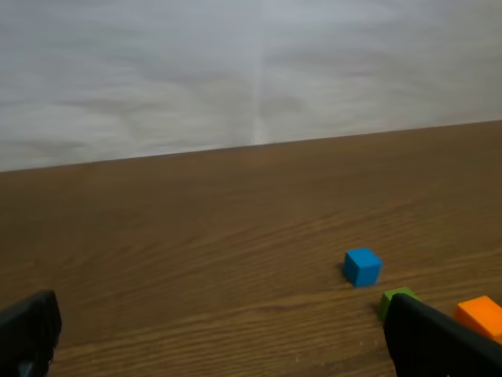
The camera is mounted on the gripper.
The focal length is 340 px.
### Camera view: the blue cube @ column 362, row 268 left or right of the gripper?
Right

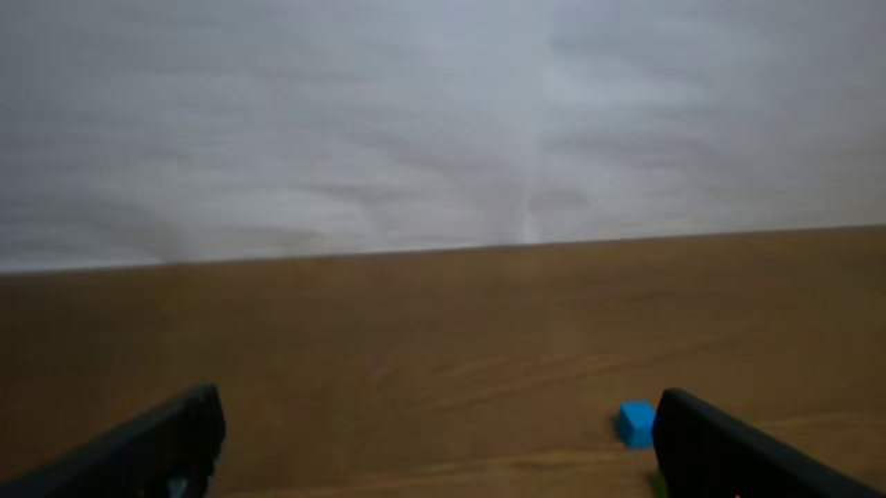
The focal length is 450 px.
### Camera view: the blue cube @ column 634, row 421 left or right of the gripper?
Right

